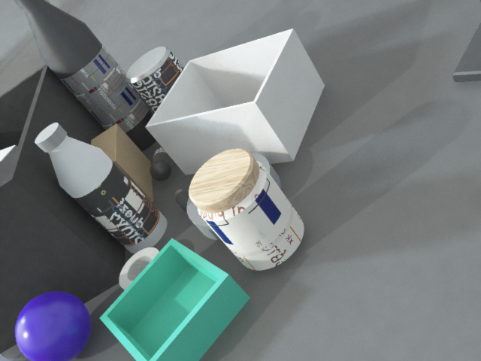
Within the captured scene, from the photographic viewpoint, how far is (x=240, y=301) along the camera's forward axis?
471 mm

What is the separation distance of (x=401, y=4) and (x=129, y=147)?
15.83 inches

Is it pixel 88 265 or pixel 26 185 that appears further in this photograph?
pixel 88 265

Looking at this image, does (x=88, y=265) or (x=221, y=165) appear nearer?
(x=221, y=165)

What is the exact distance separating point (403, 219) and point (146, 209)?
0.287 metres

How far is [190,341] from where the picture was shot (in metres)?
0.448

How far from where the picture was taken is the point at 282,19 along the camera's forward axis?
0.856 m

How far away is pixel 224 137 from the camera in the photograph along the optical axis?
59.5 centimetres

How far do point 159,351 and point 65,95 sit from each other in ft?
1.414

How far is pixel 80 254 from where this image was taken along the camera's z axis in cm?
56.6

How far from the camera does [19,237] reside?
1.769 ft

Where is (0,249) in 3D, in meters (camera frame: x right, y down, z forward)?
(-0.245, 0.070, 0.543)

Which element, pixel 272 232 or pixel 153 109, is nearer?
pixel 272 232

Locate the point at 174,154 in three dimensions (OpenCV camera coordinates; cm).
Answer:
(-8.1, -3.2, 65.6)

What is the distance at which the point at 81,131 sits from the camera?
2.350ft

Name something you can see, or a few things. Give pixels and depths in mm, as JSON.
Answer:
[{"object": "tray", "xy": [170, 305], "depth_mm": 521}, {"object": "bin", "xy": [234, 84], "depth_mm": 705}]

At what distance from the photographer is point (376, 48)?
0.650 metres

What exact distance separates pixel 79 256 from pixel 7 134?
0.316 meters
